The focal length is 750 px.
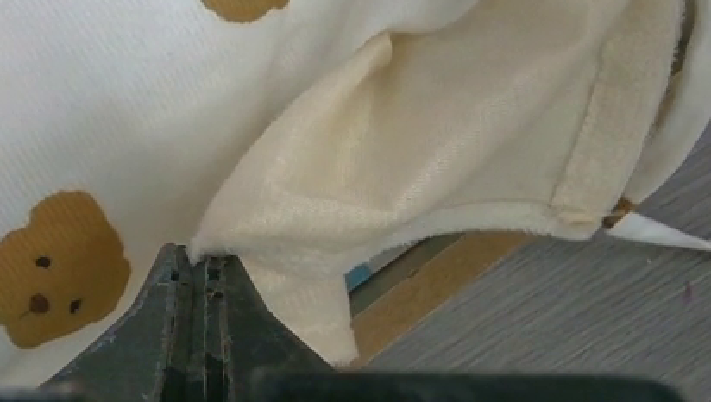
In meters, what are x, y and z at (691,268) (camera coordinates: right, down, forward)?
(0.155, 0.031, 0.385)

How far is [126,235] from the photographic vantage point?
0.162 meters

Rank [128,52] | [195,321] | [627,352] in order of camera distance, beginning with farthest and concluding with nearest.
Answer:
[627,352]
[128,52]
[195,321]

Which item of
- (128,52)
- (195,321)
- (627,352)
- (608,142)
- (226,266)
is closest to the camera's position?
(195,321)

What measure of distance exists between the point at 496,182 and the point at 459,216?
14mm

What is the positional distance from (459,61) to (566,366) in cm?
22.3

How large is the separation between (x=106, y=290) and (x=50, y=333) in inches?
0.61

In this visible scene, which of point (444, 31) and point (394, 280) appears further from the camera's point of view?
point (394, 280)

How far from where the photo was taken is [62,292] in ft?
0.515

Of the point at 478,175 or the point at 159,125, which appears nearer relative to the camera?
the point at 159,125

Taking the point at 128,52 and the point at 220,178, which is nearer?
the point at 128,52

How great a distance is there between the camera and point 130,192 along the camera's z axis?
0.520 ft

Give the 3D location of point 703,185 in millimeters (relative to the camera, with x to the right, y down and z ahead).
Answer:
(165, -8, 395)

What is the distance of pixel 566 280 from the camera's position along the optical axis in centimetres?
36.9

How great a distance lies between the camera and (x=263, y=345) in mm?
93

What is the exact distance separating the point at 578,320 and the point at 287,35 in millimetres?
245

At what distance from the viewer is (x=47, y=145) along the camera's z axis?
0.479 feet

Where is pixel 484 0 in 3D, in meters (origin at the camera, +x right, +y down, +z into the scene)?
(0.031, -0.050, 0.192)

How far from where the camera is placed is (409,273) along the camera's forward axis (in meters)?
0.220

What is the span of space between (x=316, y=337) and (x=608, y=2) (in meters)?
0.103

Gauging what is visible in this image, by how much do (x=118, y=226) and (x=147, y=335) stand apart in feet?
0.235

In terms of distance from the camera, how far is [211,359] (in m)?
0.088

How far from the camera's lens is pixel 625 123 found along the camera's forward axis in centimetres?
20.2
